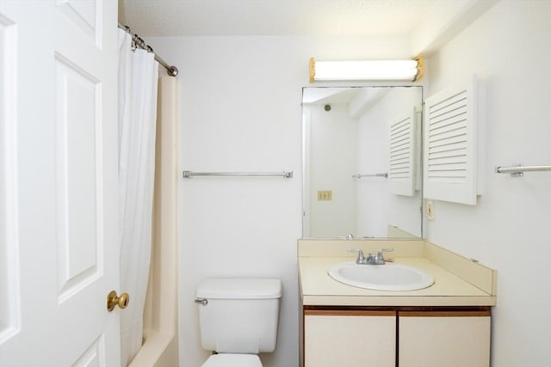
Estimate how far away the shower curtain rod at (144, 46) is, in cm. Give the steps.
Edges: (118, 26), (177, 76)
Actual size ≈ 42.1 cm
Size in the image = √((177 - 118)² + (76 - 26)²) = 77 px
Focal length ≈ 300 px
Distance from the camera = focal length · actual size / size in the image = 300 · 42.1 / 77 = 164.0 cm
